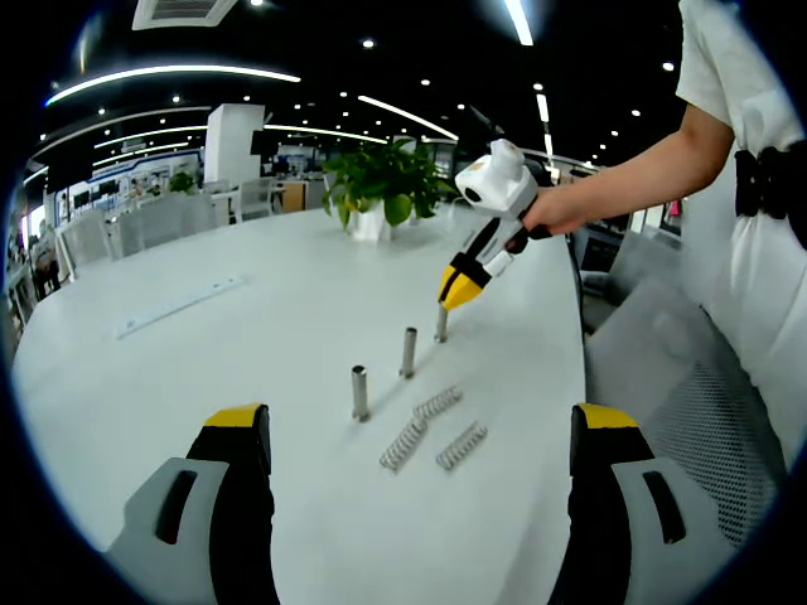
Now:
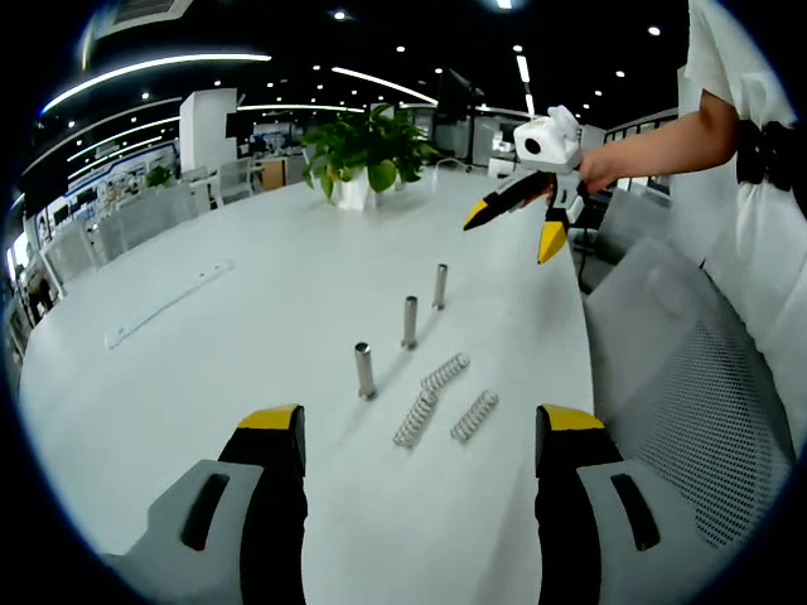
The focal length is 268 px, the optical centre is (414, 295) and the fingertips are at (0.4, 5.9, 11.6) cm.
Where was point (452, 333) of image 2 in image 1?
[448, 366]
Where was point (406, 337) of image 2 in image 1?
[404, 366]
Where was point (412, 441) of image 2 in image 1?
[398, 463]
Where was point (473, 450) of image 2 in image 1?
[457, 478]
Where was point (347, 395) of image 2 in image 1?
[340, 414]
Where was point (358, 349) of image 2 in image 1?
[355, 371]
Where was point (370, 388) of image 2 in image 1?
[363, 410]
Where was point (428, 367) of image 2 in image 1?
[422, 396]
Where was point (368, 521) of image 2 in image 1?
[347, 533]
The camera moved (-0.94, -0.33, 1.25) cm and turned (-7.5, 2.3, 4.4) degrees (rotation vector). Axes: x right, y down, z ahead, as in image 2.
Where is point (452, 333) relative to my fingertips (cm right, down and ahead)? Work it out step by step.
Match in image 1: (448, 366)
Lens distortion: too large to triangulate
Estimated depth ≈ 29.8 cm
Right of the camera = (x − centre x) × depth ÷ focal length = (452 − 414) × 29.8 ÷ 268 = 4.2 cm
Down from the camera = (y − centre y) × depth ÷ focal length = (333 − 295) × 29.8 ÷ 268 = 4.2 cm
Offset = (right, down, depth) − fingertips = (4.2, 4.2, 29.8) − (0.4, 5.9, 11.6) = (3.8, -1.7, 18.2) cm
Between the fingers? no
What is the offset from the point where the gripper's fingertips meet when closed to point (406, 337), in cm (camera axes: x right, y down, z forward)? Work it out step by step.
Match in image 1: (404, 366)
Lens distortion: small
Corrected for the turn = (404, 366) rotated by (7.5, -2.3, -4.4) degrees = (398, 331)
Shift in x = 398 − 406 = -8 px, too small to triangulate
Estimated depth ≈ 26.6 cm
Right of the camera = (x − centre x) × depth ÷ focal length = (406 − 414) × 26.6 ÷ 268 = -0.8 cm
Down from the camera = (y − centre y) × depth ÷ focal length = (337 − 295) × 26.6 ÷ 268 = 4.2 cm
Offset = (right, down, depth) − fingertips = (-0.8, 4.2, 26.6) − (0.4, 5.9, 11.6) = (-1.2, -1.7, 15.0) cm
Between the fingers? no
